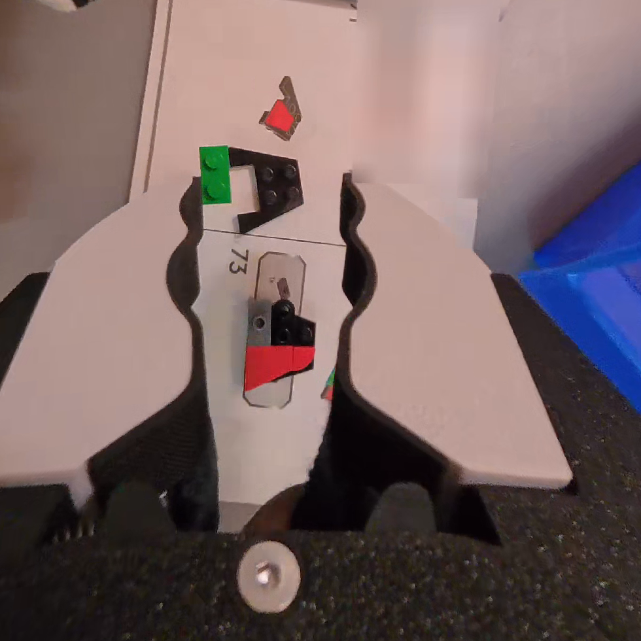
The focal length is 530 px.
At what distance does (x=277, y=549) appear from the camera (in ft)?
0.189

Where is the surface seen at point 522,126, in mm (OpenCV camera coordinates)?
(77, -76, 197)

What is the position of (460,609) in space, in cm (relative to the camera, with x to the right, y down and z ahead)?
(1.2, 2.5, 5.5)

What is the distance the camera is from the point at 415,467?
0.238ft

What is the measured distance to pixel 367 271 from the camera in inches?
3.74

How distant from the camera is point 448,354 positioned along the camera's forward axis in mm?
82

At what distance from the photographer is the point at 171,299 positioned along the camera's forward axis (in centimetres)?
8.6

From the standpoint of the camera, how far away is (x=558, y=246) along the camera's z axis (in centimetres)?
19.1

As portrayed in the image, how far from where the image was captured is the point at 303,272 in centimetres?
19.2

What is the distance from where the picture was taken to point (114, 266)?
9.1cm

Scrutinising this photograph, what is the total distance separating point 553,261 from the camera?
18.5 cm
